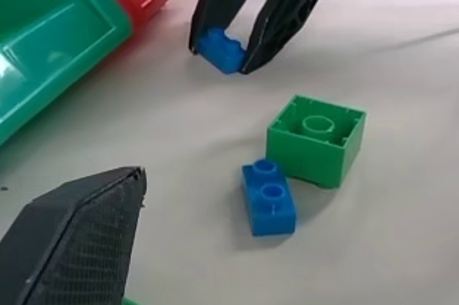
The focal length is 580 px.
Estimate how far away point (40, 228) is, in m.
0.072
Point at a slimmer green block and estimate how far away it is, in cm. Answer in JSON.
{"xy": [316, 138], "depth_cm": 23.4}
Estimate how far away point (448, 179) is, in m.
0.249
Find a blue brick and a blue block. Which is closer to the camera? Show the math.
Blue brick: pixel (223, 50), depth ≈ 31.3 cm
Blue block: pixel (273, 214), depth ≈ 20.9 cm
Comparison: 20.9 < 31.3
Answer: blue block
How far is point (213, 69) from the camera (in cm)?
31.5
